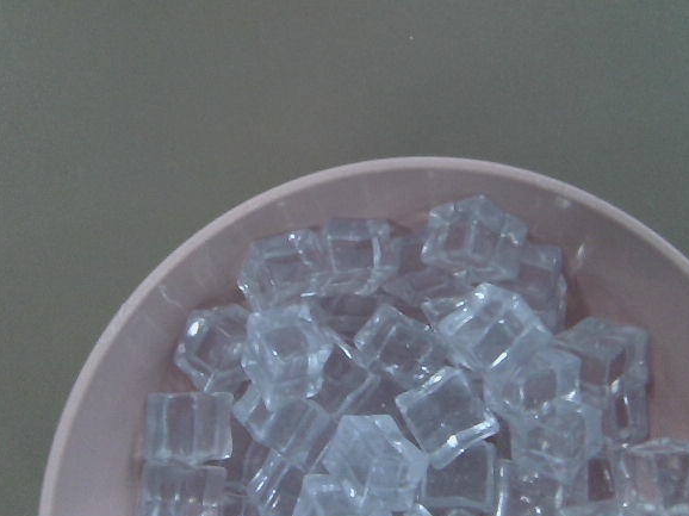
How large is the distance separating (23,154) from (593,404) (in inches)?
10.19

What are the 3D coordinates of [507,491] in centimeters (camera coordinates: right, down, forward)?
(5.2, 7.5, 18.0)

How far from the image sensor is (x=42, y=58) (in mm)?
260

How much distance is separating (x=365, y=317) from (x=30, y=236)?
168mm

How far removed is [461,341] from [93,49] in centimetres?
21.7

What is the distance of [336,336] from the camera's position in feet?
0.584

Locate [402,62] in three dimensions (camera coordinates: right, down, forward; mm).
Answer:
(27, -91, 257)

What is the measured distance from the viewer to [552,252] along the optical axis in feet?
0.575

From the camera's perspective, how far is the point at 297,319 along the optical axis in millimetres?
175

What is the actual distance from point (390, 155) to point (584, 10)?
0.379 ft

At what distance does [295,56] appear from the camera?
25.8 cm

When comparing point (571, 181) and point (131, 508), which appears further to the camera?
point (571, 181)

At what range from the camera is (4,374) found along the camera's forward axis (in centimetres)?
24.3

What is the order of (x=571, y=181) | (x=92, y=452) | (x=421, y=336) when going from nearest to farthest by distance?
1. (x=92, y=452)
2. (x=421, y=336)
3. (x=571, y=181)

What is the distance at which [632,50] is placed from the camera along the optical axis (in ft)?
0.841

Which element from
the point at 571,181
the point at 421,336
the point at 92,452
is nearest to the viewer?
the point at 92,452

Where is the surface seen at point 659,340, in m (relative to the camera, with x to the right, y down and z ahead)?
(0.100, 0.026, 0.177)

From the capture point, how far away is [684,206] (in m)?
0.247

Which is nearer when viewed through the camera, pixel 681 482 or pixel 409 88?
pixel 681 482

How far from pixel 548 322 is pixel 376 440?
0.221 feet

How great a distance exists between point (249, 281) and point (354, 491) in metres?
0.073

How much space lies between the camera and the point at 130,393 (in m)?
0.164
